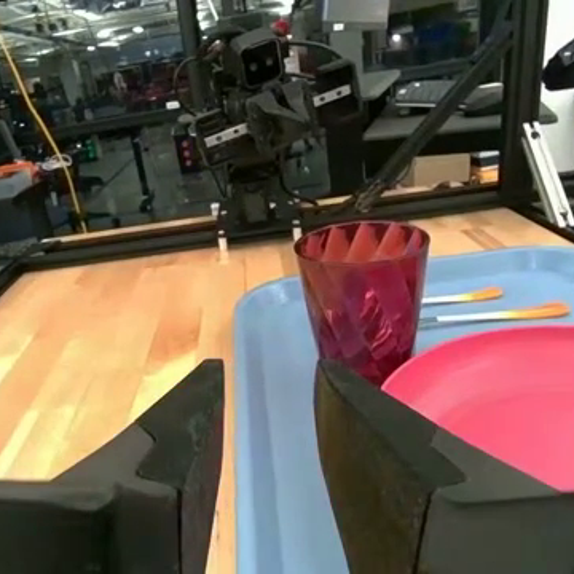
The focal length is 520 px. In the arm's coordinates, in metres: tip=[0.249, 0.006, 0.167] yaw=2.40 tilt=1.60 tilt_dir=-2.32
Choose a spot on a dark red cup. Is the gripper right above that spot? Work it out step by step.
Dark red cup: pixel (369, 300)
Spot straight below the gripper: below the image
Gap right in the image ≈ 0.079 m
Gap up in the image ≈ 0.226 m
Image right, in the arm's axes = (cos(yaw), sin(yaw)) = (cos(2.40), sin(2.40)) = (-0.737, 0.675)
Image up, in the arm's axes = (-sin(yaw), cos(yaw)) = (-0.675, -0.737)
Move = gap right * image right + gap up * image up = 0.079 * (-0.737, 0.675) + 0.226 * (-0.675, -0.737) = (-0.211, -0.113) m
Goal = tip + move = (0.249, 0.006) + (-0.211, -0.113) = (0.038, -0.107) m
Distance to move = sqrt((-0.211)^2 + (-0.113)^2) = 0.239 m
Lined up (within 0.02 m)? 0.239 >= 0.02, so no
